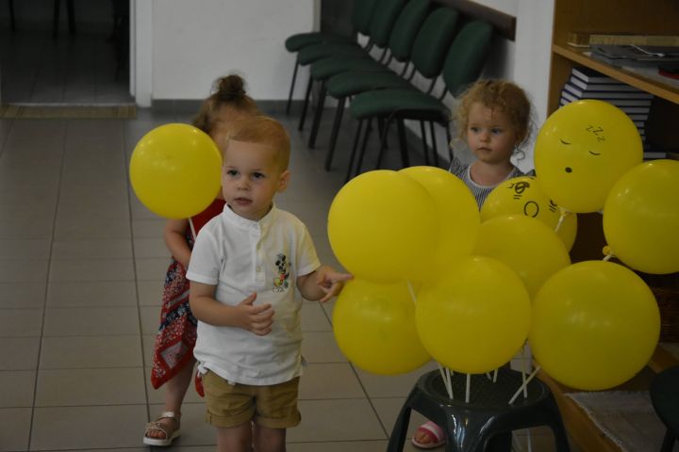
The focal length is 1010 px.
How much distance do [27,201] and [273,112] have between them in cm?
271

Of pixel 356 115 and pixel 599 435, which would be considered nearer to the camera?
pixel 599 435

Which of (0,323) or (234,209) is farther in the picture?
(0,323)

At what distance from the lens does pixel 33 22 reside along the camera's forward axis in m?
10.2

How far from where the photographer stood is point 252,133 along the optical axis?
201 cm

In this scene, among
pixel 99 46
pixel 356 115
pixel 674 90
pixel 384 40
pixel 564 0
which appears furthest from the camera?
pixel 99 46

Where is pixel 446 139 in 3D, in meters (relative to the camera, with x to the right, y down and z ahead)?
(0.60, -0.48, 5.64)

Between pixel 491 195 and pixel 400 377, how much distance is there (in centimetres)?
103

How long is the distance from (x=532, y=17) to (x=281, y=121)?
3357 millimetres

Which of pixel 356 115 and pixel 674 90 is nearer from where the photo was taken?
pixel 674 90

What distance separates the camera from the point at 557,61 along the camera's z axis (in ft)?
9.57

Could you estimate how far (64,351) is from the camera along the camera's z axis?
10.6 ft

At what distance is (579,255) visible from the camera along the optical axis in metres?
2.81

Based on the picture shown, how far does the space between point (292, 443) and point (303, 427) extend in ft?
0.34

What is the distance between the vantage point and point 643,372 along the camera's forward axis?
10.1 ft

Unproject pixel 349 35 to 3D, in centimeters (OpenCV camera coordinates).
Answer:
(9, -177, 937)

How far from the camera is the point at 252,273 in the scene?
2.05 m

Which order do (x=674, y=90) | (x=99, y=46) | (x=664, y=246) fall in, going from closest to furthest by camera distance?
(x=664, y=246) → (x=674, y=90) → (x=99, y=46)

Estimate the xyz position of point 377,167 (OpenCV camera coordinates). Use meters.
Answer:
(0.21, -0.33, 5.61)

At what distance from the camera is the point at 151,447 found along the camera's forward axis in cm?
265

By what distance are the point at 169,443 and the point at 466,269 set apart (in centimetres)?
122

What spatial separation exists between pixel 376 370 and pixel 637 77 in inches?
43.3

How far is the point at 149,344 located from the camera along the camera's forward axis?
331 centimetres
